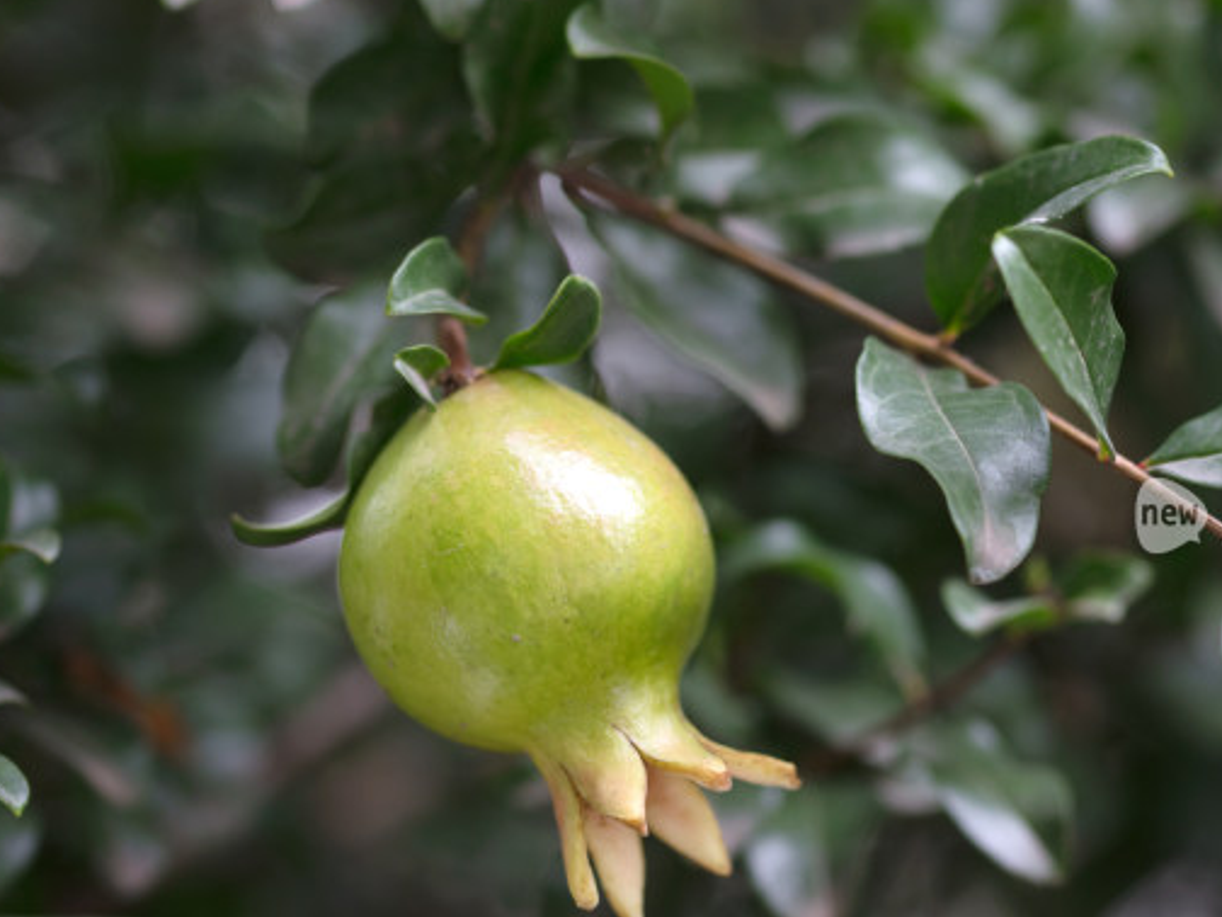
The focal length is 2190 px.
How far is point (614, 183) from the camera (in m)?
0.361
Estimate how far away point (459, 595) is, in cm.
28.1
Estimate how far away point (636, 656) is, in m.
0.289
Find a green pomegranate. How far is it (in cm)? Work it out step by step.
Pixel: (549, 614)
Edges: (442, 401), (718, 872)
Span in the image = √((718 − 442)² + (872 − 401)²) = 546 px
Physical span ≈ 7.2 cm
Depth = focal length × physical span ÷ span in the image = 2190 × 7.2 ÷ 546 = 28.9 cm
